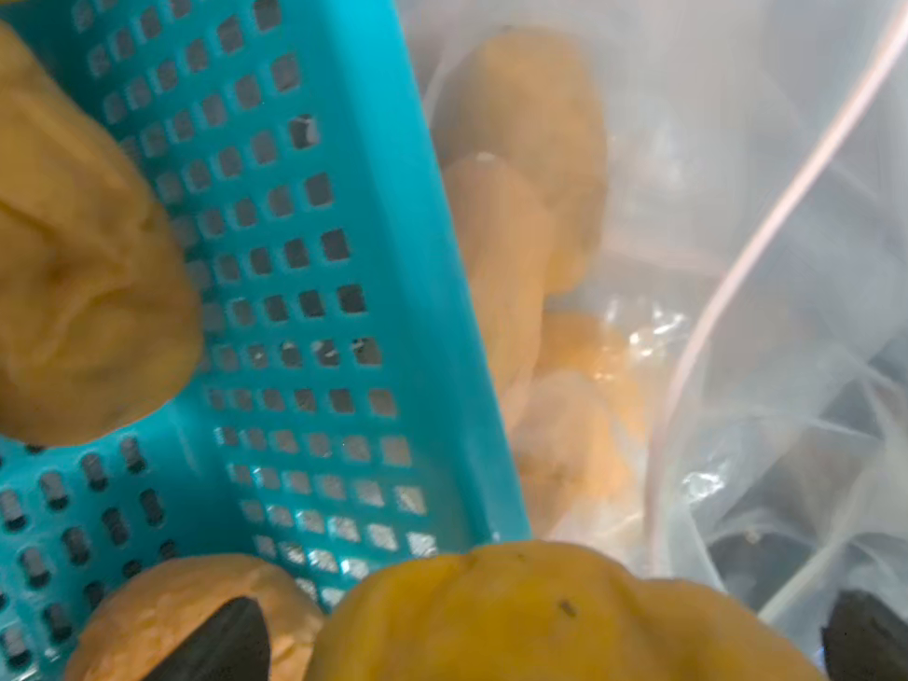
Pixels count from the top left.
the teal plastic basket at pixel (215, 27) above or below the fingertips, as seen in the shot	above
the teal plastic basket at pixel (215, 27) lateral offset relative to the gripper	65 millimeters left
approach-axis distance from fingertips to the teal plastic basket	70 millimeters
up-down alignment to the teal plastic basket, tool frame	73 millimeters up
